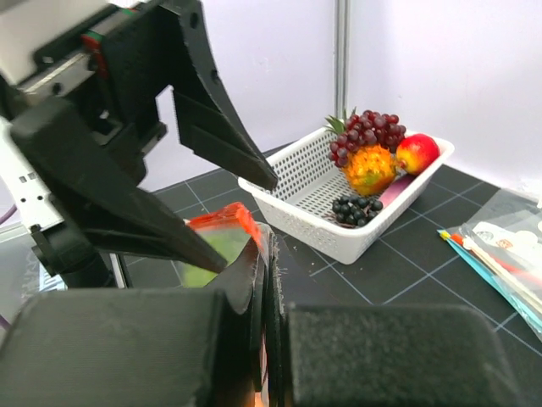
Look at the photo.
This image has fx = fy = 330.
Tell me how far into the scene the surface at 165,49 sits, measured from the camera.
17.3 centimetres
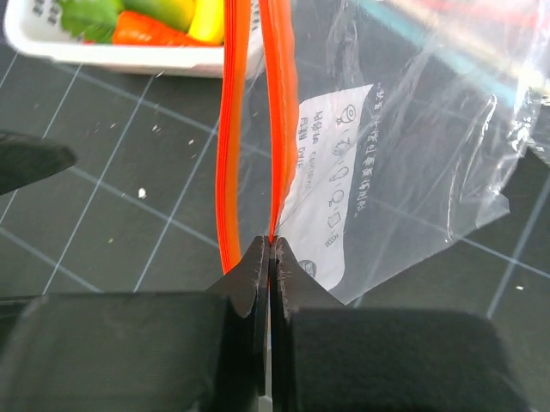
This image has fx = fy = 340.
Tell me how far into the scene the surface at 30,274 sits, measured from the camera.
39.3 centimetres
